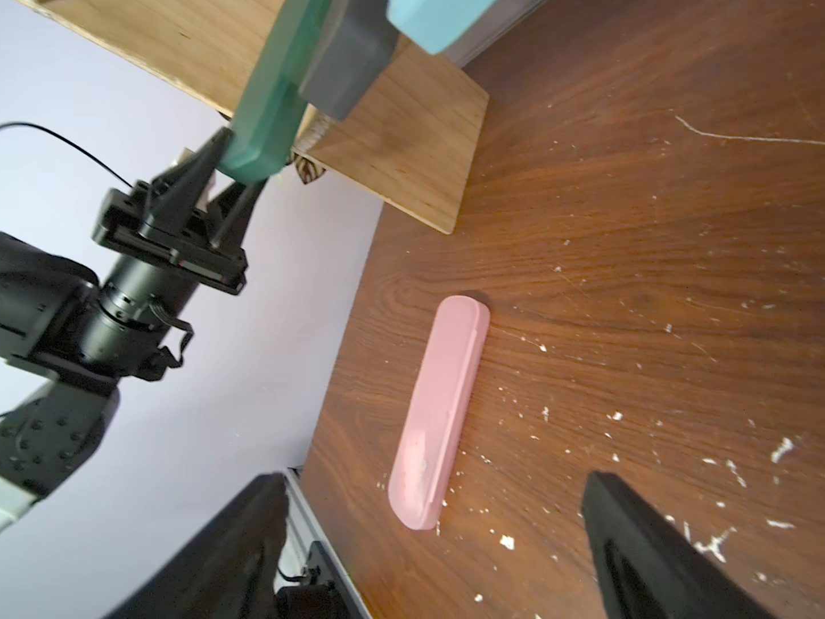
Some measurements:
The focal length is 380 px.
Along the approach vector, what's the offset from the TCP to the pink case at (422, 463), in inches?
It's 8.0 inches.
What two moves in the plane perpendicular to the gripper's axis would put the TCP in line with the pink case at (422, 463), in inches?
You'd move 0.2 inches to the left and 9.3 inches down.
